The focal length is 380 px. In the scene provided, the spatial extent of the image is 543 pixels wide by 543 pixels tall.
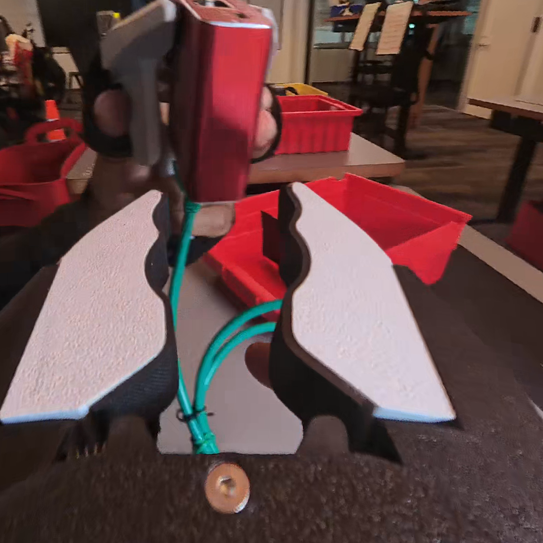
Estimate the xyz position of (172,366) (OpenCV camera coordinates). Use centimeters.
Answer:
(-2.0, 1.8, 7.8)

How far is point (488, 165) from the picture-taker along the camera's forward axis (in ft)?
11.436

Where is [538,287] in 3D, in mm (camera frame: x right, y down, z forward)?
(362, 13, 585)

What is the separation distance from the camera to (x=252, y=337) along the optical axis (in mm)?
450

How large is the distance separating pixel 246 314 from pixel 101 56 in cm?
16.2

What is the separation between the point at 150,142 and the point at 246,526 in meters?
0.149

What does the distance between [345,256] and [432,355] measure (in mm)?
31

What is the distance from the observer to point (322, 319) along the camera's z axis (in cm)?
8.2

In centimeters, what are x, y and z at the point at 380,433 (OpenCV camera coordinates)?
(1.7, 2.5, 6.8)

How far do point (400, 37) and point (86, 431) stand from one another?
2.963m

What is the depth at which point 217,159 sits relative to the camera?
132 millimetres

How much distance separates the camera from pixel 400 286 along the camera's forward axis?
0.302 ft

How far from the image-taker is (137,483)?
53 millimetres

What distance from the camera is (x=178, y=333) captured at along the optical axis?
0.461m

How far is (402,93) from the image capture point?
342.9 centimetres

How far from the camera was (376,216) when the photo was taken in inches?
25.10
